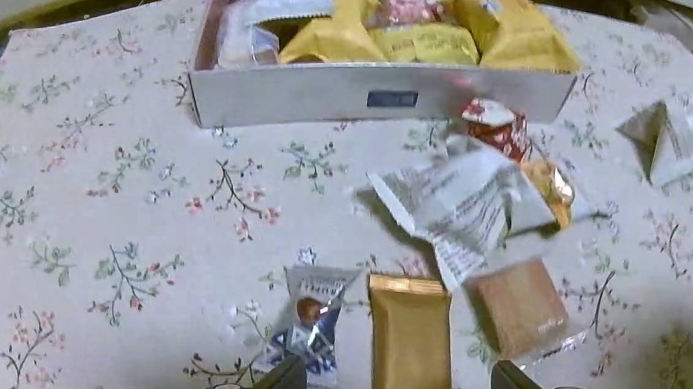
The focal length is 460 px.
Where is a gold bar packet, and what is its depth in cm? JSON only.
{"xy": [411, 386], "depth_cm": 19.4}
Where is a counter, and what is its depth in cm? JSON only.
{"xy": [75, 211], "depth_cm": 21.7}
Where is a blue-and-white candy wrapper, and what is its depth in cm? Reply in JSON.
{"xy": [313, 319], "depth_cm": 20.0}
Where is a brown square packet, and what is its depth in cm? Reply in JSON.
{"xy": [520, 313], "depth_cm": 20.9}
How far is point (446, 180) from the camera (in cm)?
22.1
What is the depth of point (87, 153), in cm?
23.8
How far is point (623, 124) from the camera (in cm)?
31.6
